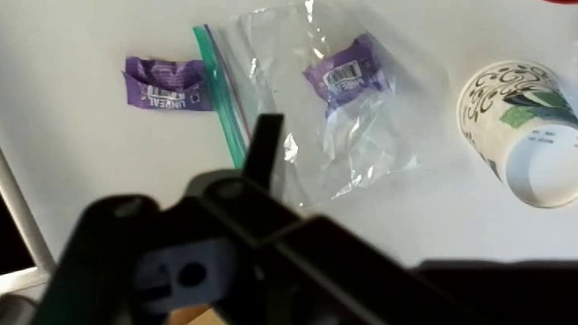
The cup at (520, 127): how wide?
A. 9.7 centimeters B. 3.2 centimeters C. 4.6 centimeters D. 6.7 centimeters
D.
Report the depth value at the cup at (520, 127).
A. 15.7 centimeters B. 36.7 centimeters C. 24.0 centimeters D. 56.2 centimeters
B.
